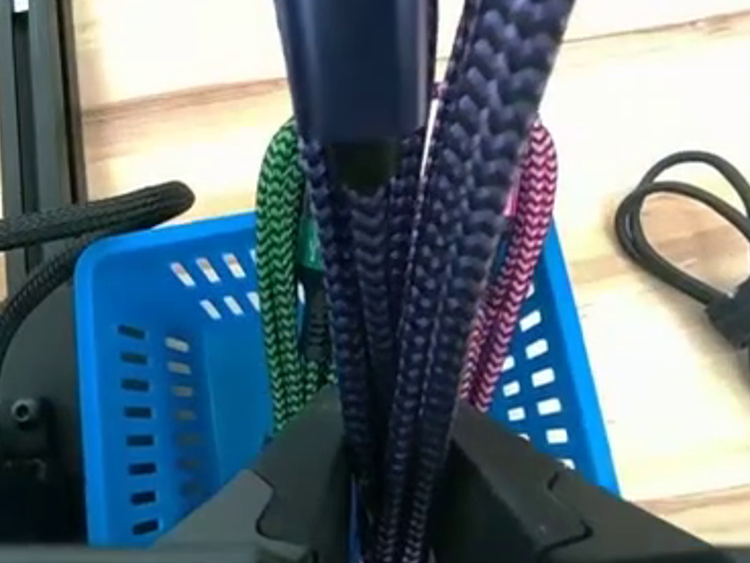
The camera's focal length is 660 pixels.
Would the gripper have to move left to line up with the basket at <162, 380>? Return a boolean.
true

Would the fingertips overshoot the basket at <162, 380> if the gripper advanced 3.4 cm? Return a boolean.
false

Which way, up or down in the image, would the basket at <162, 380> have to slide to end up at the dark blue plug?
up

If the robot picked up the basket at <162, 380>, which horizontal direction would it need to carry it to reach the dark blue plug?
right

